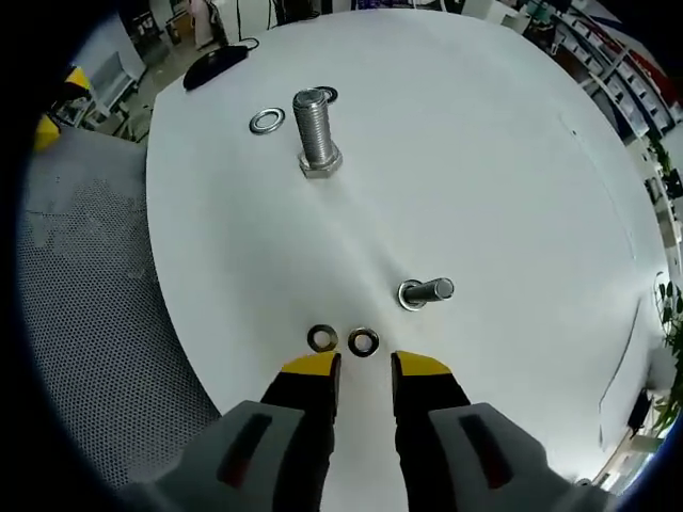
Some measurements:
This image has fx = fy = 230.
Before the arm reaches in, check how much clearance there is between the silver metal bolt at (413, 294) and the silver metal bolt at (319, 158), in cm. 9 cm.
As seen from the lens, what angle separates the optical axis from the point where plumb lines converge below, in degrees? 13 degrees.
